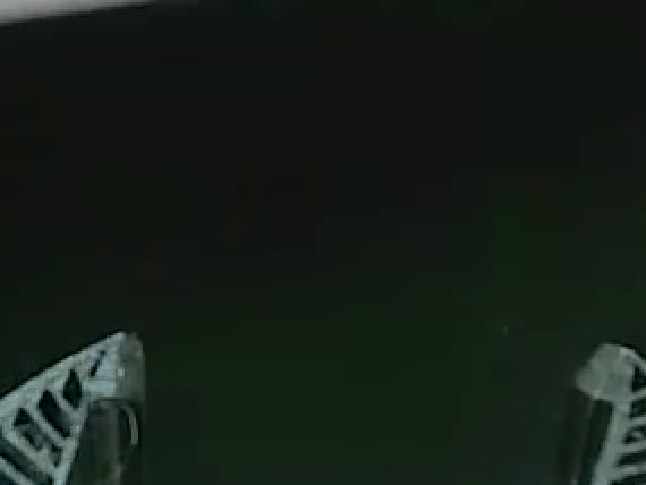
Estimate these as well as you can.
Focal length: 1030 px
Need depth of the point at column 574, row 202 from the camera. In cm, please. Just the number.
35.3
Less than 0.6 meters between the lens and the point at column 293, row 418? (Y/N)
Y
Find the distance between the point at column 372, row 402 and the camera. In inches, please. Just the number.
13.1
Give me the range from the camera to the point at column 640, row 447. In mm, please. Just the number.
118
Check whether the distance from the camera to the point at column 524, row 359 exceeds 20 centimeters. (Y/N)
Y
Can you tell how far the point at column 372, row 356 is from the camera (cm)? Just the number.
33.8
